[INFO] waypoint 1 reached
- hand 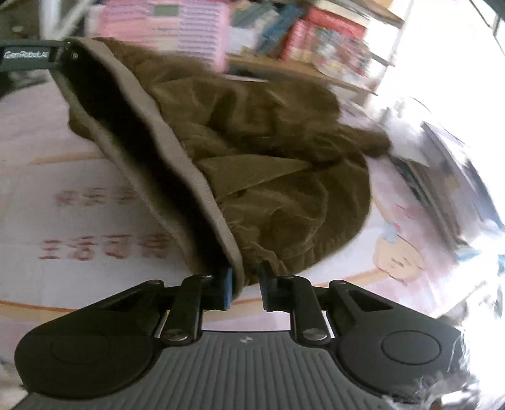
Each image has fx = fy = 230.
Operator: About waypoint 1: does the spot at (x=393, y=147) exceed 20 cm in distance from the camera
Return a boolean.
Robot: true
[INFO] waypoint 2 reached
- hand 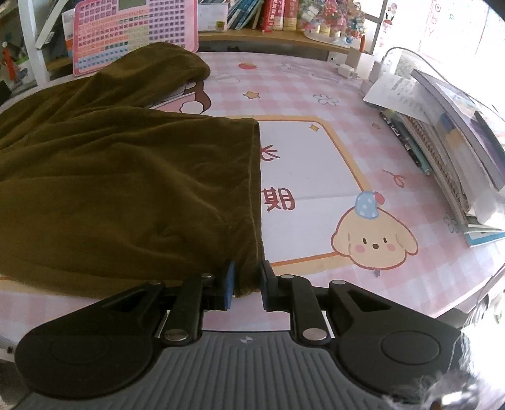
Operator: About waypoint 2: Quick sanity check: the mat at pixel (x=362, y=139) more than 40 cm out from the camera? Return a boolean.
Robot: false
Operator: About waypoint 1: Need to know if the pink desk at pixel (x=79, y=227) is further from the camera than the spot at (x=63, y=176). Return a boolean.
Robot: false
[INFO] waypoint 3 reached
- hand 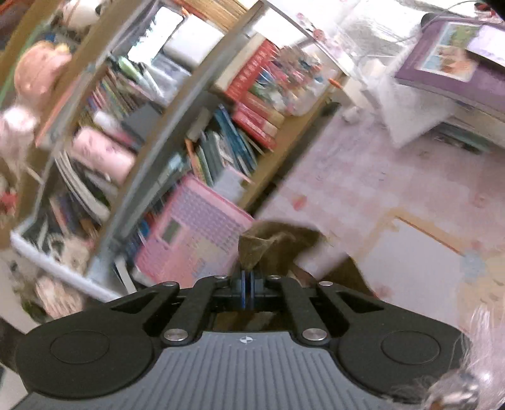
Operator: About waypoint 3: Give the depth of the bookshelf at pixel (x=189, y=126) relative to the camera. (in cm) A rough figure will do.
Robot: Around 66 cm.
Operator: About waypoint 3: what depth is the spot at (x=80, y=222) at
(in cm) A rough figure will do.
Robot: 57 cm, roughly.
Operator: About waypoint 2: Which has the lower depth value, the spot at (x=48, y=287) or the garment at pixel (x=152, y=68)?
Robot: The spot at (x=48, y=287), by the look of it.
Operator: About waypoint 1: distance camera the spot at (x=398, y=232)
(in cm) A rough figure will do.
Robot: Looks like 28 cm.
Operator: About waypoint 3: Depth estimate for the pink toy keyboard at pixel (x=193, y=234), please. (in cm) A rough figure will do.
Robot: Somewhere near 59 cm.
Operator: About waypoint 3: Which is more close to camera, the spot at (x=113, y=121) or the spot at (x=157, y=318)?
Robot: That would be the spot at (x=157, y=318).
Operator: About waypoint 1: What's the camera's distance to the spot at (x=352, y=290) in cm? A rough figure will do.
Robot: 8 cm from the camera.
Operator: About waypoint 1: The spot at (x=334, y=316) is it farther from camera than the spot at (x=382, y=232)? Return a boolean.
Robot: false
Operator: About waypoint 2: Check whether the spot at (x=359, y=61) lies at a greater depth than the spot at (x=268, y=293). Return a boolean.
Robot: true
